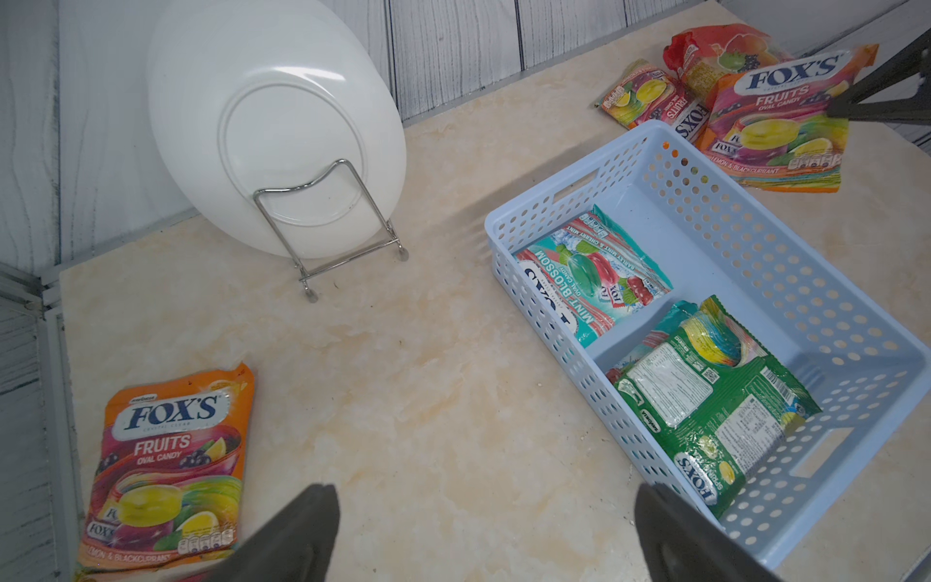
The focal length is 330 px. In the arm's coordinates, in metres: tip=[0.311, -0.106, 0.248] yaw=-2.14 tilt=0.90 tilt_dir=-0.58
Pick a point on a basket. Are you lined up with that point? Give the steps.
Basket: pixel (722, 247)
Where the gripper would land if lowered vertically: (473, 477)
Gap right in the image ≈ 0.287 m
Gap up in the image ≈ 0.223 m
Image right, in the arm's axes = (cos(yaw), sin(yaw)) = (cos(-2.14), sin(-2.14)) = (-0.539, -0.842)
Image up, in the arm's axes = (-sin(yaw), cos(yaw)) = (0.842, -0.539)
Move = gap right × image right + gap up × image up = 0.287 × (-0.539, -0.842) + 0.223 × (0.842, -0.539) = (0.033, -0.362) m
New position = tip + move = (0.311, -0.106) + (0.033, -0.362) = (0.344, -0.468) m
Distance to move = √(0.033² + (-0.362)²) = 0.364 m
Lined up (within 0.02 m)? 0.364 ≥ 0.02, so no
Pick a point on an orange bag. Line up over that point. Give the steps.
Orange bag: pixel (163, 512)
Where the gripper would land if lowered vertically: (473, 477)
Gap right in the image ≈ -0.263 m
Gap up in the image ≈ -0.023 m
Image right, in the arm's axes = (cos(yaw), sin(yaw)) = (cos(-2.14), sin(-2.14)) = (-0.539, -0.842)
Image up, in the arm's axes = (-sin(yaw), cos(yaw)) = (0.842, -0.539)
Move = gap right × image right + gap up × image up = -0.263 × (-0.539, -0.842) + (-0.023) × (0.842, -0.539) = (0.122, 0.234) m
New position = tip + move = (0.311, -0.106) + (0.122, 0.234) = (0.433, 0.128) m
Distance to move = √(0.122² + 0.234²) = 0.264 m
Lined up already (within 0.02 m)? 0.264 ≥ 0.02, so no
